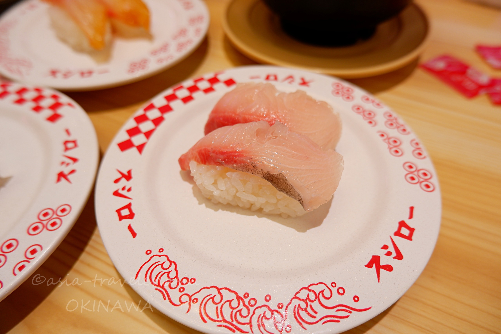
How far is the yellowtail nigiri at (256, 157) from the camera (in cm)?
13.4
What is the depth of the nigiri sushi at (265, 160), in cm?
13.4
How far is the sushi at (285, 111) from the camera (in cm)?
15.2
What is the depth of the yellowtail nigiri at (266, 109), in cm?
15.2
